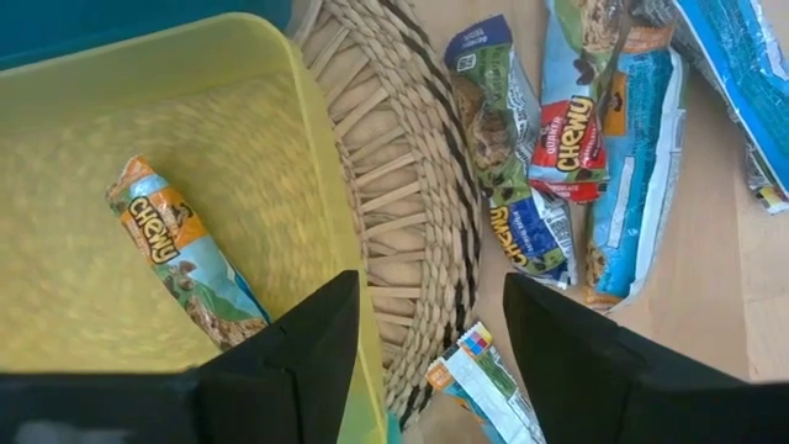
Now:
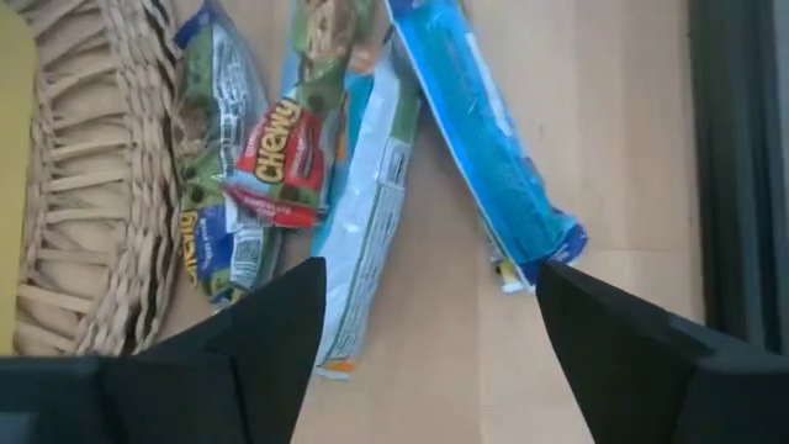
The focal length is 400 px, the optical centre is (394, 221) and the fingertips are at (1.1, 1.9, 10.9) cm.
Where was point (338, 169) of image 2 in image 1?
[613, 144]
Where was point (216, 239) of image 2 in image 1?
[531, 226]
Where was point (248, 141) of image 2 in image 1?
[546, 140]
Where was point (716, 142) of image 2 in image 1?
out of view
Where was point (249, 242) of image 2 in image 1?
[560, 222]
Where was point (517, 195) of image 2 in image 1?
out of view
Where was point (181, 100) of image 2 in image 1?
[478, 117]
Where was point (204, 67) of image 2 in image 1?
[502, 86]
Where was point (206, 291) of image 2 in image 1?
[538, 268]
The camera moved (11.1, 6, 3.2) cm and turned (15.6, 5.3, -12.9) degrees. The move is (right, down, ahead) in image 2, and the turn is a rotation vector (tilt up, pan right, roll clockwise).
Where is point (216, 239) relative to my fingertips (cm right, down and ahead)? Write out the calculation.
In image 1: (531, 226)
Lens distortion: small
With the camera's turn undone = (531, 226) rotated by (-15.6, -5.3, 12.9) degrees = (480, 363)
Disparity in x = 480 - 216 = 264 px
Pixels from centre = 480 - 394 = 86 px
Depth = (focal length · move right - pixels from centre · move ahead) / disparity = (400 · 11.1 - 86 · 3.2) / 264 = (4440 - 275.2) / 264 = 4164.8 / 264 = 15.8 cm
Right of the camera = (x - centre x) · depth / focal length = (216 - 394) · 15.8 / 400 = -7.0 cm
Down from the camera = (y - centre y) · depth / focal length = (239 - 221) · 15.8 / 400 = 0.7 cm
Offset = (right, down, depth) - fingertips = (-7.0, 0.7, 15.8) - (1.1, 1.9, 10.9) = (-8.1, -1.2, 4.9) cm
Is that point where the fingertips would close? no
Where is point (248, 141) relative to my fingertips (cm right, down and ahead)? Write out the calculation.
In image 1: (546, 140)
Lens distortion: small
With the camera's turn undone = (546, 140) rotated by (-15.6, -5.3, 12.9) degrees = (506, 280)
Disparity in x = 506 - 248 = 258 px
Pixels from centre = 506 - 394 = 112 px
Depth = (focal length · move right - pixels from centre · move ahead) / disparity = (400 · 11.1 - 112 · 3.2) / 258 = (4440 - 358.4) / 258 = 4081.6 / 258 = 15.8 cm
Right of the camera = (x - centre x) · depth / focal length = (248 - 394) · 15.8 / 400 = -5.8 cm
Down from the camera = (y - centre y) · depth / focal length = (141 - 221) · 15.8 / 400 = -3.2 cm
Offset = (right, down, depth) - fingertips = (-5.8, -3.2, 15.8) - (1.1, 1.9, 10.9) = (-6.9, -5.1, 4.9) cm
Is that point where the fingertips would close? no
